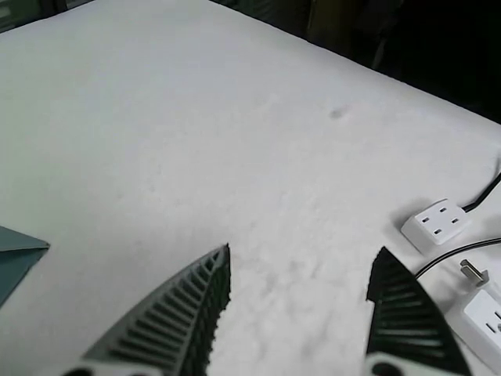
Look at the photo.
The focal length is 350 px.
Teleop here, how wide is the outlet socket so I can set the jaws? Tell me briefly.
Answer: Roughly 1.1 inches.
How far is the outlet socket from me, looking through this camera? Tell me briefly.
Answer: It's 10.6 inches away.
